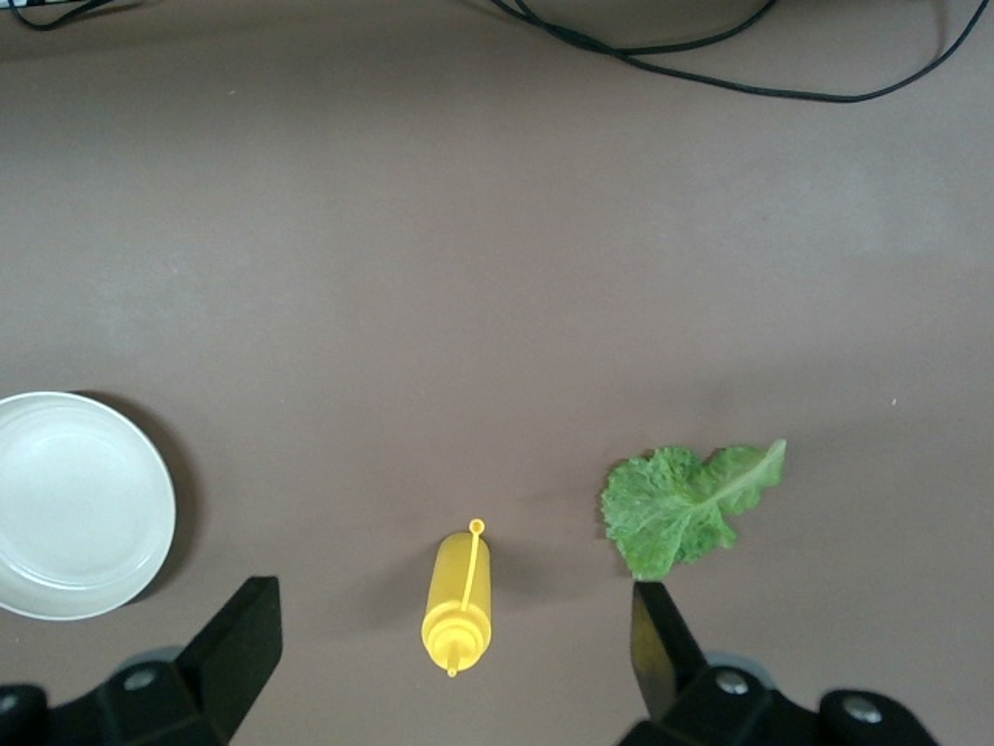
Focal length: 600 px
1. Reading across the image the way English is read, which one comes later, the yellow squeeze bottle at pixel x=457, y=605 or the green lettuce leaf?
the green lettuce leaf
2. Suppose the robot spins its wrist half a turn around the camera's viewing axis. Would the green lettuce leaf then appear left or right of the yellow squeeze bottle at pixel x=457, y=605?
left
